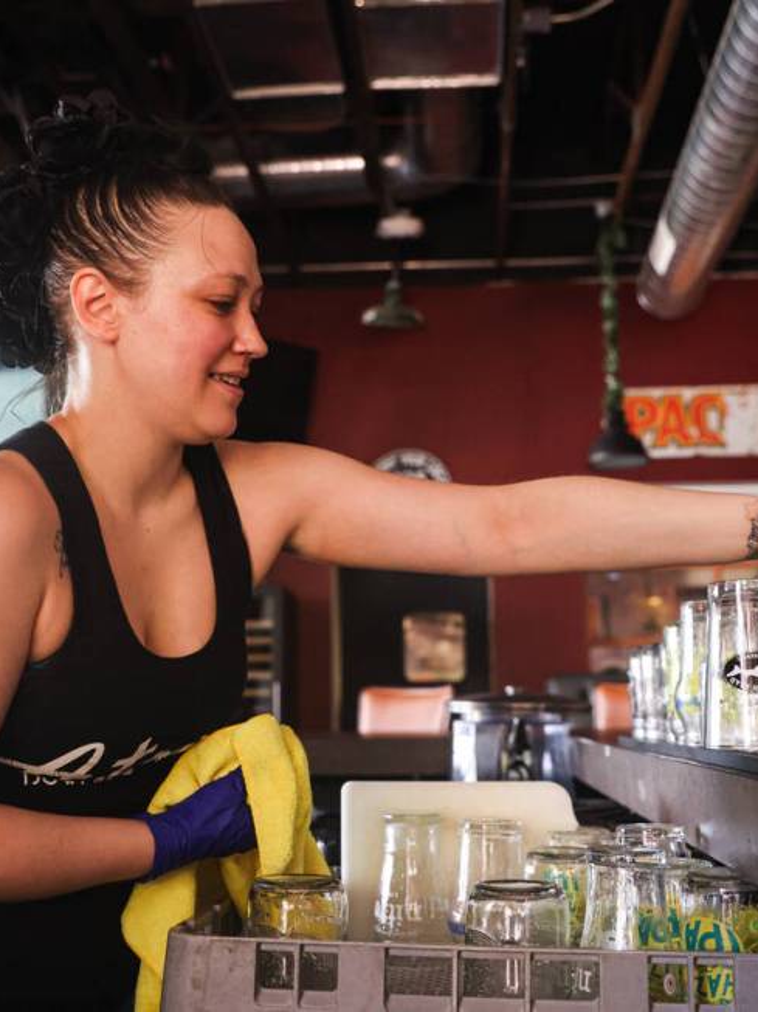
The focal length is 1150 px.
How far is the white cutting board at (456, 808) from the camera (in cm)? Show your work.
Opposite edges: (340, 824), (579, 824)
Actual size: about 24.7 cm
Size in pixels = 579 - 340 = 239 px
Depth = focal length * actual size / size in pixels = 1150 * 24.7 / 239 = 118.8 cm
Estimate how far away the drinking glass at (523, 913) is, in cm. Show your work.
Opposite edges: (464, 913), (569, 913)
Actual size: about 7.7 cm
Size in pixels = 569 - 464 = 105 px
Depth = focal length * actual size / size in pixels = 1150 * 7.7 / 105 = 84.3 cm
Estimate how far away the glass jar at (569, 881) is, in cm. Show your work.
Opposite edges: (574, 845), (570, 945)
Actual size: about 8.3 cm
Size in pixels = sqrt((574 - 570)^2 + (945 - 845)^2) = 100 px
Depth = focal length * actual size / size in pixels = 1150 * 8.3 / 100 = 95.5 cm
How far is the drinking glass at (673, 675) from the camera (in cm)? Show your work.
Opposite edges: (671, 625), (674, 742)
Actual size: about 14.9 cm
Size in pixels = sqrt((674 - 671)^2 + (742 - 625)^2) = 117 px
Depth = focal length * actual size / size in pixels = 1150 * 14.9 / 117 = 146.5 cm
